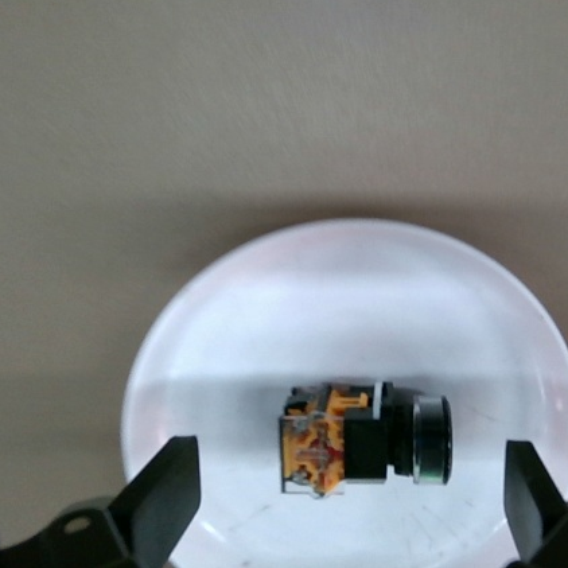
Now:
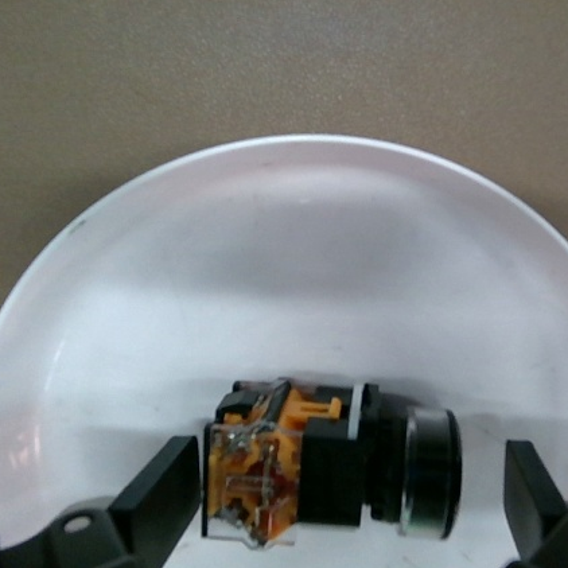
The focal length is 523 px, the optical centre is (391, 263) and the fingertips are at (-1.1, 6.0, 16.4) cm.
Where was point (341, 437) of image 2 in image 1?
[369, 418]
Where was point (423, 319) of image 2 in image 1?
[419, 333]
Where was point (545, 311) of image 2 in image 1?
[504, 319]
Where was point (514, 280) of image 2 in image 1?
[481, 300]
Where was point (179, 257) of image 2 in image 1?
[248, 305]
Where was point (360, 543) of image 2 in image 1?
[388, 490]
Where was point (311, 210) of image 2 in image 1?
[335, 266]
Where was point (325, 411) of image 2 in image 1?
[356, 402]
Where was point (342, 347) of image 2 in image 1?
[365, 357]
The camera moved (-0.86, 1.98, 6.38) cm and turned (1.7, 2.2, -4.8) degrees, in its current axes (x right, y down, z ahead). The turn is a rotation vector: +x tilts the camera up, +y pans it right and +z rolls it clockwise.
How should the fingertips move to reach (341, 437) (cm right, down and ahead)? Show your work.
In image 1: (369, 418)
Lens distortion: small
Without the rotation = (369, 418) rotated by (-1.7, -2.2, 4.8) degrees = (335, 432)
Disparity in x = 335 - 341 = -6 px, too small to triangulate
Estimated depth: about 13.6 cm
Right of the camera = (x - centre x) * depth / focal length = (341 - 391) * 13.6 / 523 = -1.3 cm
Down from the camera = (y - centre y) * depth / focal length = (437 - 263) * 13.6 / 523 = 4.5 cm
Offset = (right, down, depth) - fingertips = (-1.3, 4.5, 13.6) - (-1.1, 6.0, 16.4) = (-0.2, -1.5, -2.8) cm
Between the fingers? maybe
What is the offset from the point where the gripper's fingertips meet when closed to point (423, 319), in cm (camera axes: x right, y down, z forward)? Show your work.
In image 1: (419, 333)
Lens distortion: small
Without the rotation = (419, 333) rotated by (-1.7, -2.2, 4.8) degrees = (392, 350)
Disparity in x = 392 - 423 = -31 px
Pixels from centre = 392 - 391 = 1 px
Depth = (focal length * move right - pixels from centre * move ahead) / disparity = (523 * (-0.86) - 1 * 6.38) / (-31) = (-449.78 - 6.38) / (-31) = -456.16 / (-31) = 14.7 cm
Right of the camera = (x - centre x) * depth / focal length = (423 - 391) * 14.7 / 523 = 0.9 cm
Down from the camera = (y - centre y) * depth / focal length = (319 - 263) * 14.7 / 523 = 1.6 cm
Offset = (right, down, depth) - fingertips = (0.9, 1.6, 14.7) - (-1.1, 6.0, 16.4) = (2.0, -4.4, -1.7) cm
Between the fingers? no
